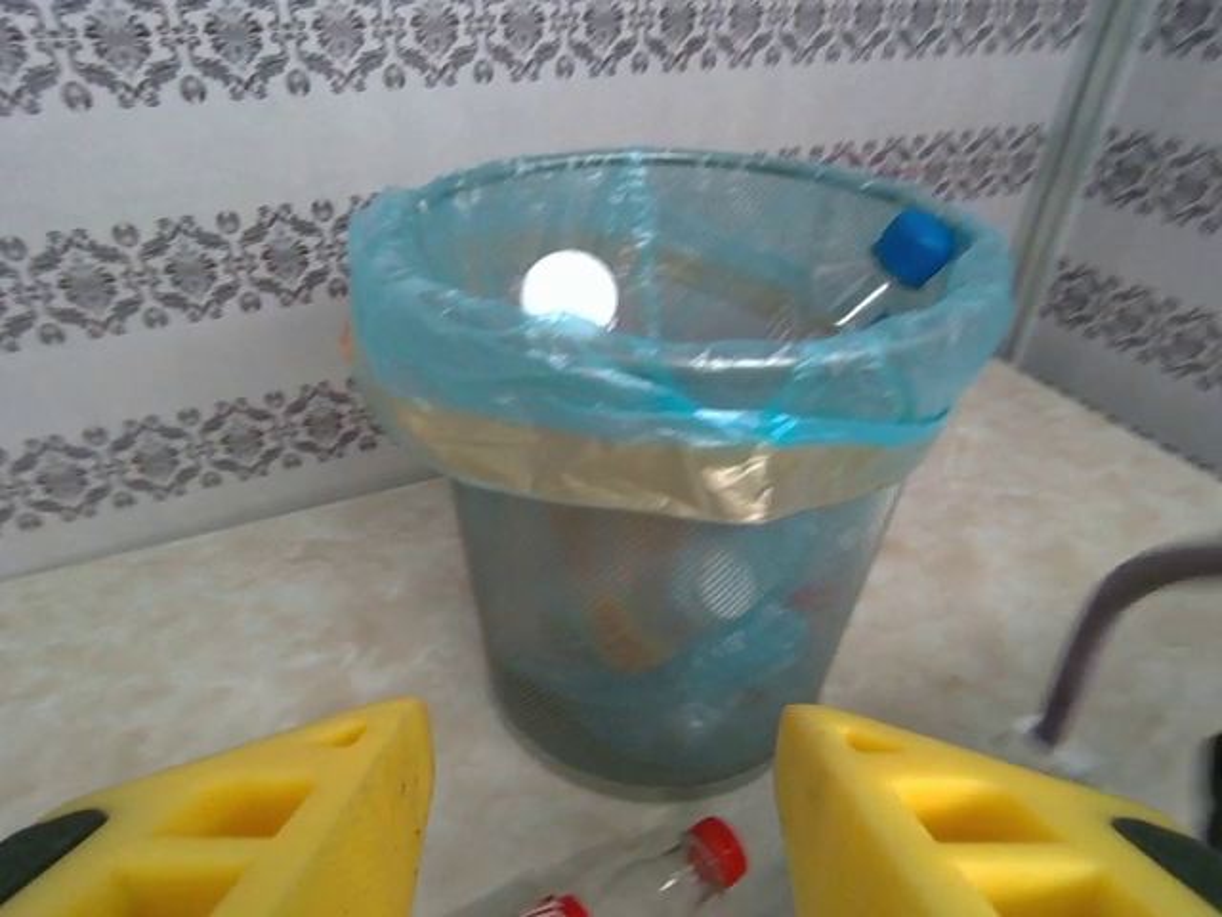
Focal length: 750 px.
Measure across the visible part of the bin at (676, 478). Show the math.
True span ~ 35.4 cm
Opposite edges: (680, 151), (680, 786)
Apparent span = 786 - 151 = 635 px
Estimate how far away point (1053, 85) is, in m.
0.73
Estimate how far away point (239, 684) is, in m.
0.47
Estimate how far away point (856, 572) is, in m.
0.36
